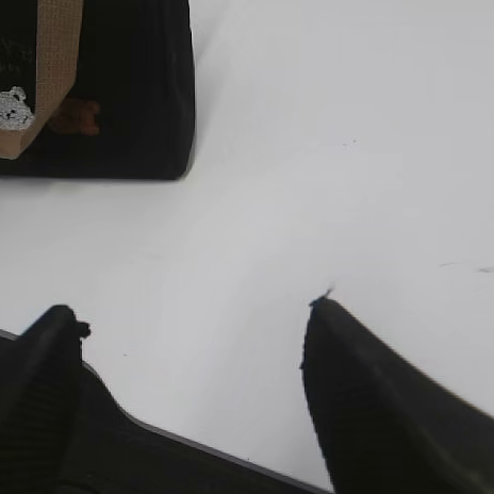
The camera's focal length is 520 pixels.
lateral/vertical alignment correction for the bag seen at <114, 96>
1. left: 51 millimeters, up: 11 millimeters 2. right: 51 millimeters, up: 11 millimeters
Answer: 1. left: 51 millimeters, up: 11 millimeters
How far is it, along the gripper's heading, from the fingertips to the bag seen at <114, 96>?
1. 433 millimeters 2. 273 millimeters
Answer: 2. 273 millimeters
